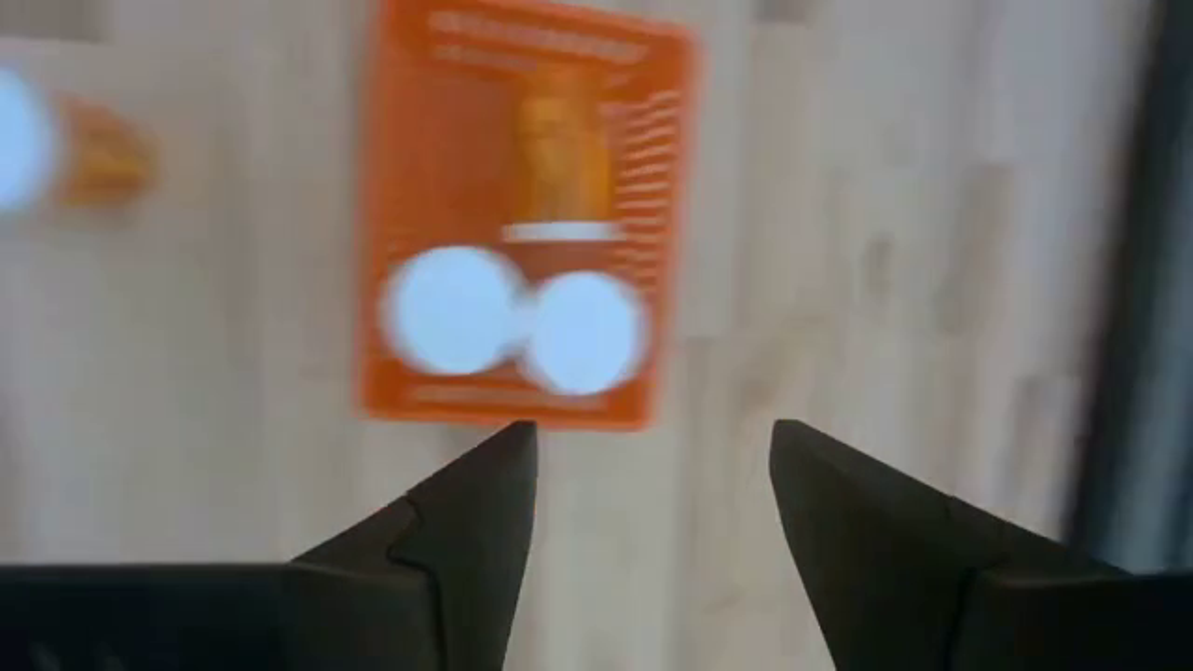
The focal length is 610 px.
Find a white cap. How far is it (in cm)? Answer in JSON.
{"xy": [30, 112], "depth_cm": 17.8}
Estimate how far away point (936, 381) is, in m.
0.33
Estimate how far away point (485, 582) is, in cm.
7.5
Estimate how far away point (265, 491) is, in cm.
27.3
